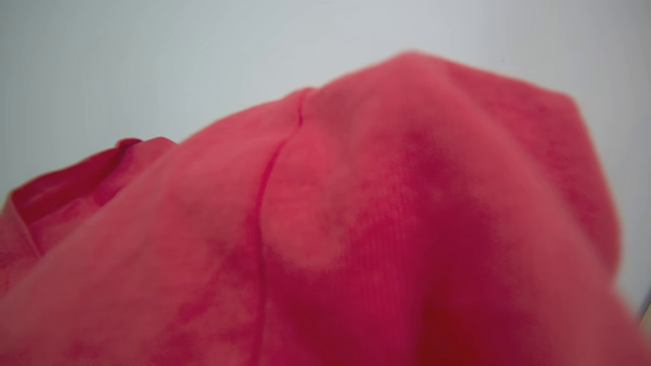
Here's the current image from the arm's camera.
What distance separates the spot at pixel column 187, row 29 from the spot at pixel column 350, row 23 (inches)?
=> 13.7 inches
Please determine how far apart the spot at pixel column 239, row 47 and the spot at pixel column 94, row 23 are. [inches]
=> 12.1 inches
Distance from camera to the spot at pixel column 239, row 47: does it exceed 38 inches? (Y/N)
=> N
